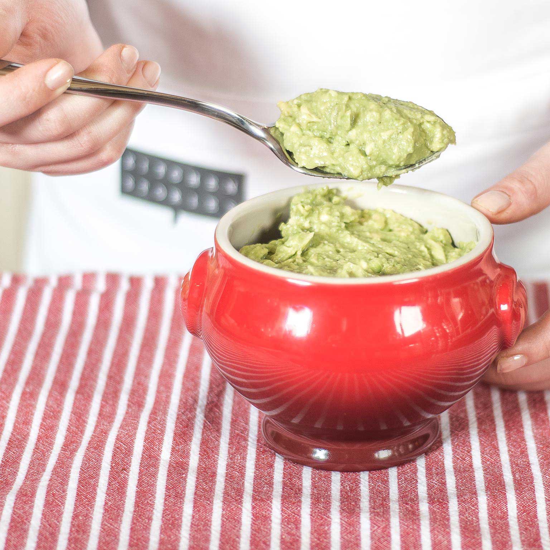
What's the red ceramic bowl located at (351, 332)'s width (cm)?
11.9cm
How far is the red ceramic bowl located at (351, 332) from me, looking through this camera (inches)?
16.7in
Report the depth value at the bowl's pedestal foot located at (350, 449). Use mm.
464mm
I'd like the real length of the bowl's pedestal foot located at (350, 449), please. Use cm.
6.2cm
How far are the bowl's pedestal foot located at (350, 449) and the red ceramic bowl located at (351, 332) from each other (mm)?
61mm
